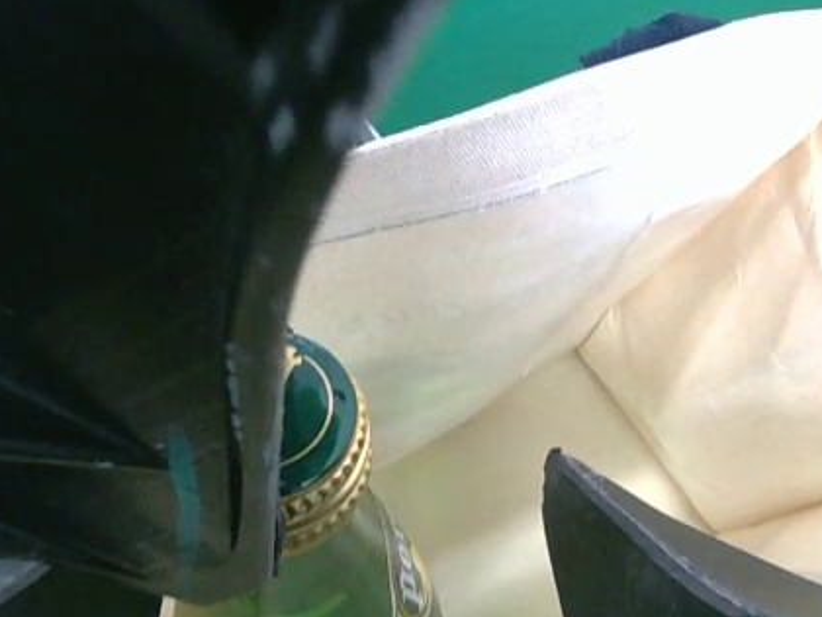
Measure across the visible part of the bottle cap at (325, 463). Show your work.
Real size ≈ 2.6 cm
Opposite edges: (321, 539), (331, 355)
Size in the image = sqrt((331 - 321)^2 + (539 - 355)^2) = 184 px
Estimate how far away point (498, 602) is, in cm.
37.1
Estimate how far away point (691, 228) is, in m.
0.25
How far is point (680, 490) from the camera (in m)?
0.39
